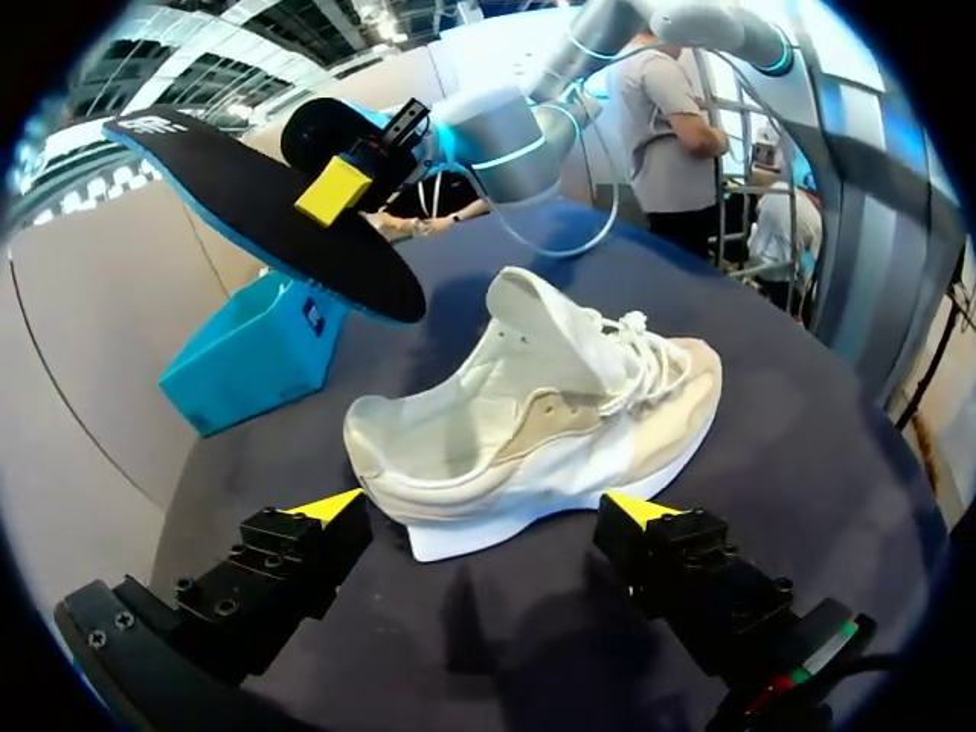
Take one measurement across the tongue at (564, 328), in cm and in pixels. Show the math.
True size ≈ 8.6 cm
Opposite edges: (493, 281), (625, 369)
Size in pixels = √((625 − 493)² + (369 − 281)²) = 159 px
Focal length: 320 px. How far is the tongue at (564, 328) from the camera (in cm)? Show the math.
Depth = focal length × true size / size in pixels = 320 × 8.6 / 159 = 17.3 cm
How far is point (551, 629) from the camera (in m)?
0.152
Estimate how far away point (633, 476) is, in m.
0.187
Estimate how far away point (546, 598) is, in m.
0.170
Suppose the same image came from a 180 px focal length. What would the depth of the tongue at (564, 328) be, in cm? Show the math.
Depth = focal length × true size / size in pixels = 180 × 8.6 / 159 = 9.7 cm
